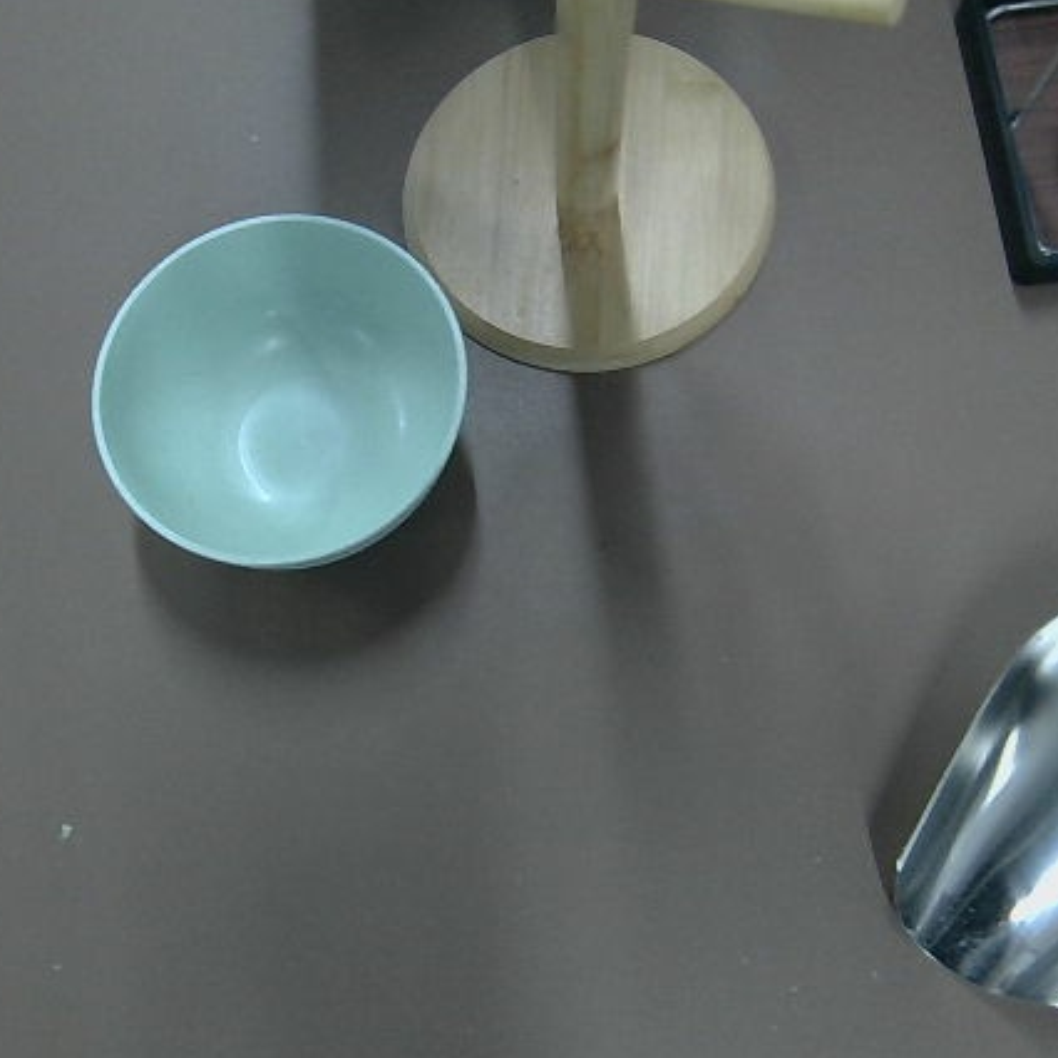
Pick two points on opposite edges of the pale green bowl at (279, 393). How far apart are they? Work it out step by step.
Real span ≈ 13.4 cm
Edge pixels: (93, 392), (465, 392)
Span in the image = 465 − 93 = 372 px
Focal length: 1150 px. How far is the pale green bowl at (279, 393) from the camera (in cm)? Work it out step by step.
Depth = focal length × real span / span in the image = 1150 × 13.4 / 372 = 41.4 cm
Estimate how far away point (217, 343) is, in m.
0.444
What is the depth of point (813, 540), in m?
0.434
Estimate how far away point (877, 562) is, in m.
0.430
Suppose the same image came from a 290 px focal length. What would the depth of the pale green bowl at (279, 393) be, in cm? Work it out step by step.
Depth = focal length × real span / span in the image = 290 × 13.4 / 372 = 10.4 cm
